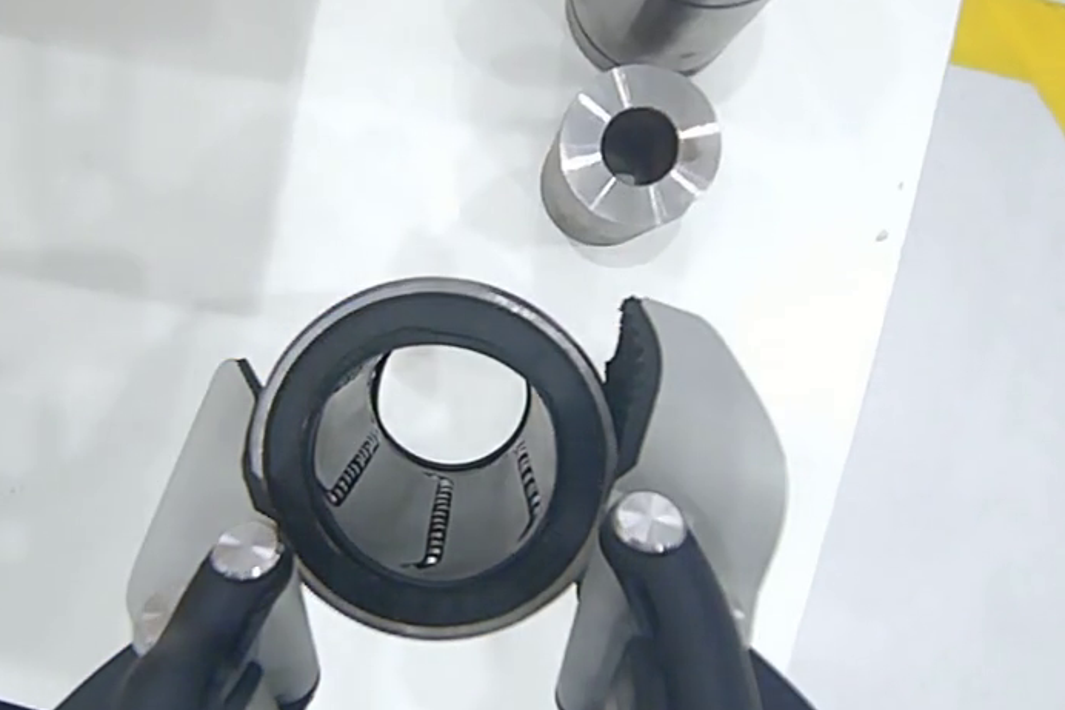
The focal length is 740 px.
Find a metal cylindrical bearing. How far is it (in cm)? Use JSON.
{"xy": [410, 544], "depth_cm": 10.3}
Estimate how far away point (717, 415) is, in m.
0.094
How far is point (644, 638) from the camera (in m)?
0.079
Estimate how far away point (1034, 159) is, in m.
0.774
